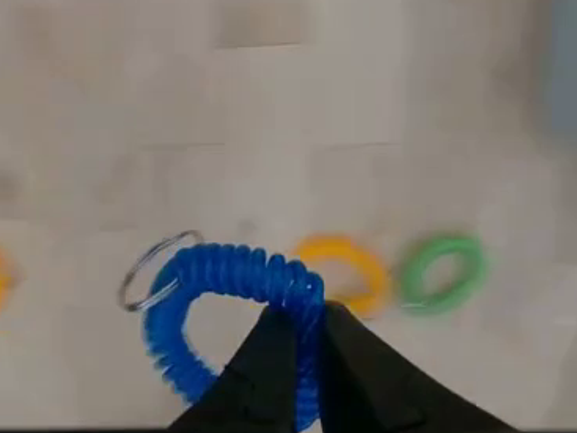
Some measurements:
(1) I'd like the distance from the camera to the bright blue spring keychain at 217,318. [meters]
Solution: 0.295 m
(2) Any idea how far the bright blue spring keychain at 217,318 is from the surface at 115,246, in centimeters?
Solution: 7.2 cm
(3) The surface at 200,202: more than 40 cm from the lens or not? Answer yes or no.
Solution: no
